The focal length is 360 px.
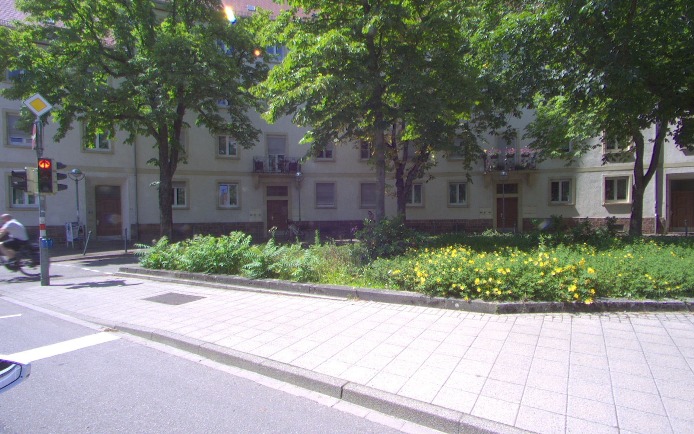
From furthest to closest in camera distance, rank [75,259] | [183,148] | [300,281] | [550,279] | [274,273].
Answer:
1. [183,148]
2. [75,259]
3. [274,273]
4. [300,281]
5. [550,279]

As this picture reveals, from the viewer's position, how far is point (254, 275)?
295 inches

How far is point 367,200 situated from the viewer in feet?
80.3

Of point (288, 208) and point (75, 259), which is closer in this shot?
point (75, 259)

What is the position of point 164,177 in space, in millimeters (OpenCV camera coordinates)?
(-9064, -1878, 17858)

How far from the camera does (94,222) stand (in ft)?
65.6

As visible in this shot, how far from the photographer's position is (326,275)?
780cm

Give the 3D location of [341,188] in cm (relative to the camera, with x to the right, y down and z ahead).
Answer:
(-36, -181, 2413)

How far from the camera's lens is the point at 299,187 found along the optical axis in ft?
76.5

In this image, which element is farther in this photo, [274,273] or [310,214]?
[310,214]

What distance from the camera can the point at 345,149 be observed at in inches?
952

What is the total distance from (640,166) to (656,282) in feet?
56.0

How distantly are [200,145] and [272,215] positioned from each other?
599cm

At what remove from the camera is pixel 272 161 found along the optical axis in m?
24.5

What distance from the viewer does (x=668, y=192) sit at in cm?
2108

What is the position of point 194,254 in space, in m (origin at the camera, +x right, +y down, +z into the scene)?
(-3.91, 0.93, 9.19)

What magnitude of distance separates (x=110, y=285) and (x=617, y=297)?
9.91 m

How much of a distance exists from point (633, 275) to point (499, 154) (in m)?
19.3

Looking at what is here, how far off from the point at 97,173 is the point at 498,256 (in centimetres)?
2132

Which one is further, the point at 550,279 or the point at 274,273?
the point at 274,273

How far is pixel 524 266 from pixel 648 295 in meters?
1.58

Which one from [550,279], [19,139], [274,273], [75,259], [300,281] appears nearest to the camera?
[550,279]

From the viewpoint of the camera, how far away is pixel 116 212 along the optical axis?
20.8 m
